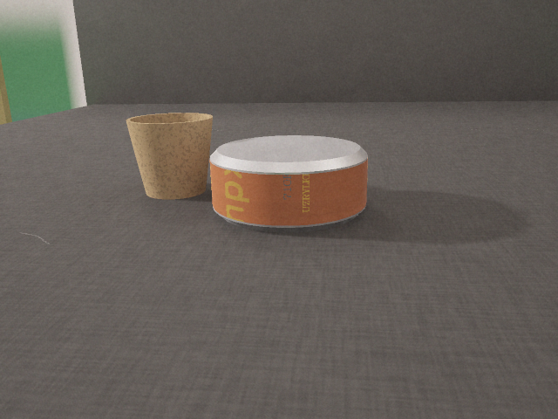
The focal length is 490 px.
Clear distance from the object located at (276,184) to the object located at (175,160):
17 millimeters
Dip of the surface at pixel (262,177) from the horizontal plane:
89 degrees
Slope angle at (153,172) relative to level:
81 degrees
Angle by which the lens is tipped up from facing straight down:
72 degrees
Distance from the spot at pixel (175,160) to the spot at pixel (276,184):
86 millimeters
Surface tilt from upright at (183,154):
9 degrees
